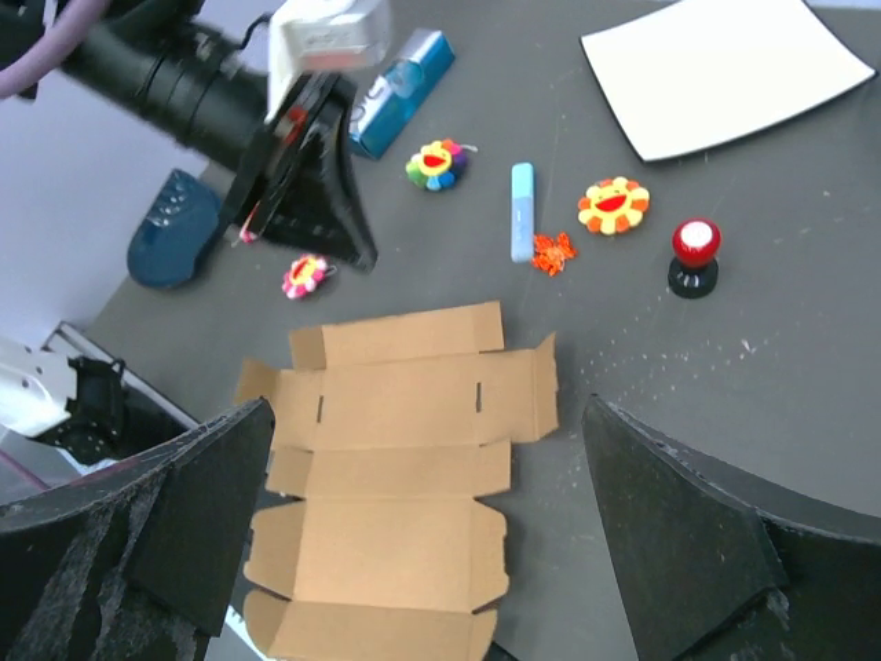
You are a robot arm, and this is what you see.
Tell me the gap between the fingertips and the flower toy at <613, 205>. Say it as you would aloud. Forty-four centimetres
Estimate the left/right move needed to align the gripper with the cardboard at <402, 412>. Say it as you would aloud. Left: three centimetres
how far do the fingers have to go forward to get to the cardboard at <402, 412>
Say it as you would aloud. Twenty-one centimetres
